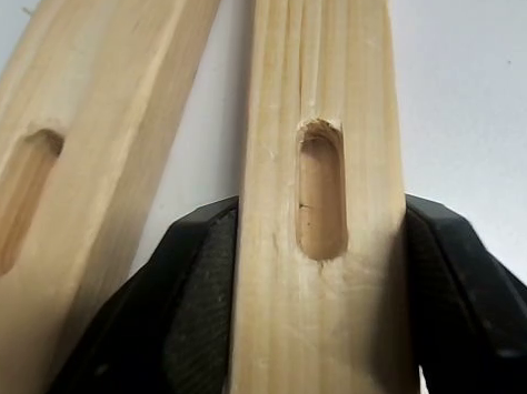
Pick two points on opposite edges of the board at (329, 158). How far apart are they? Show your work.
Real size ≈ 4.0 cm
Edges: (245, 158), (400, 158)
Size in pixels = 400 - 245 = 155 px
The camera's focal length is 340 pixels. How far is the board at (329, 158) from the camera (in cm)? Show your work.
Distance from the camera = focal length · real size / size in pixels = 340 · 4.0 / 155 = 8.8 cm
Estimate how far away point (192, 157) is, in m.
0.119
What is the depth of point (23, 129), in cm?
9.2
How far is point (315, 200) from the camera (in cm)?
8.5
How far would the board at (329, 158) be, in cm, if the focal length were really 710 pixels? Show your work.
Distance from the camera = focal length · real size / size in pixels = 710 · 4.0 / 155 = 18.3 cm
